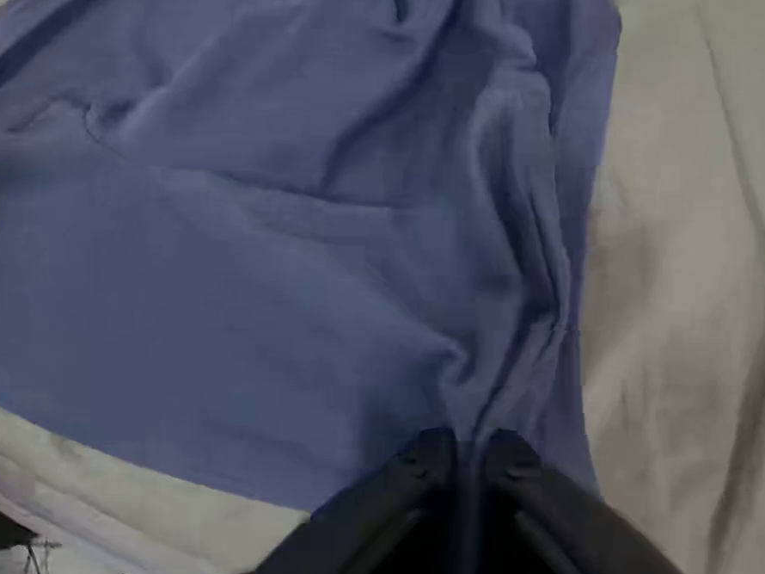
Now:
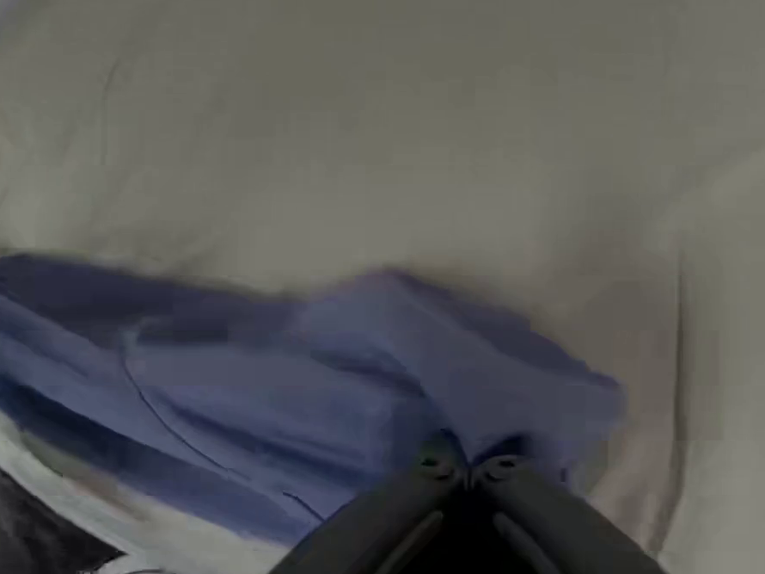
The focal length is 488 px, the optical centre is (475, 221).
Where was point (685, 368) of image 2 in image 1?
[740, 136]
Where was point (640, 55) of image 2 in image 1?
out of view
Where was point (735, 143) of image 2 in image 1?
out of view
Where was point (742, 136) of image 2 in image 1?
out of view
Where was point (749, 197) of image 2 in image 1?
out of view
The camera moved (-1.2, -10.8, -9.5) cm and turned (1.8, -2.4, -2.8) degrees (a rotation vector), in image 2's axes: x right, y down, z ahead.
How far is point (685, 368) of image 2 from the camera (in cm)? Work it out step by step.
Same point in image 1: (740, 136)
Lens distortion: too large to triangulate
Depth ≈ 26.0 cm
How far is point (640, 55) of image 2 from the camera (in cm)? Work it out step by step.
Same point in image 1: out of view, so can't triangulate
Depth ≈ 39.9 cm
